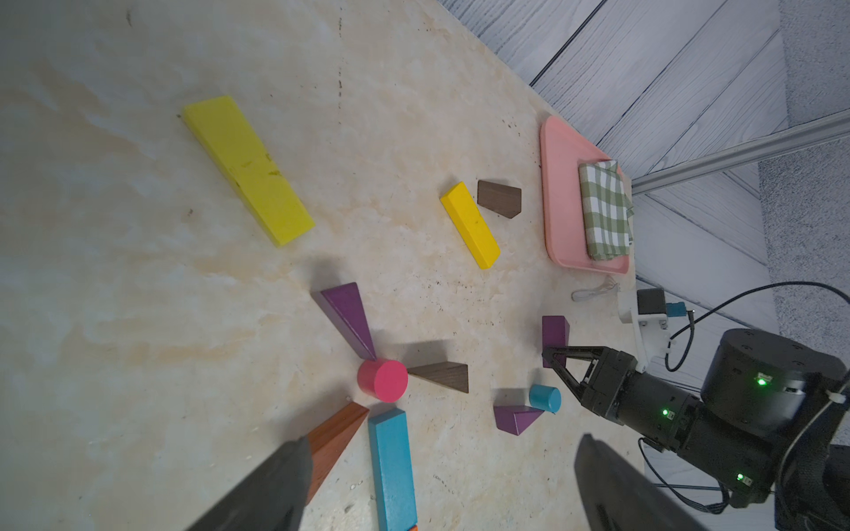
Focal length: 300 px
To get the long yellow bar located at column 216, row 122 centred in the shot as soon as possible, should the camera turn right or left?
Left.
To blur out the long yellow bar for privacy, which half of the image should I blur, right or left?
Left.
Turn the image upside down: which of the long yellow bar or the pink cylinder located at column 382, row 375 would now appear higher?
The pink cylinder.
